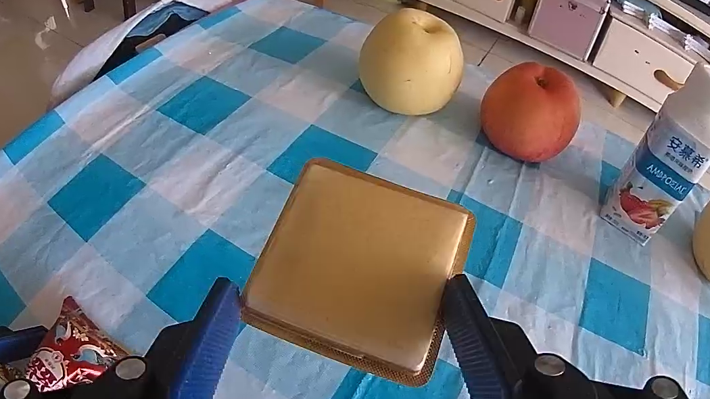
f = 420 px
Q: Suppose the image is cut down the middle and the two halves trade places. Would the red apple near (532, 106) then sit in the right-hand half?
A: no
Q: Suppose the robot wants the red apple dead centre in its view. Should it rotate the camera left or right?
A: right
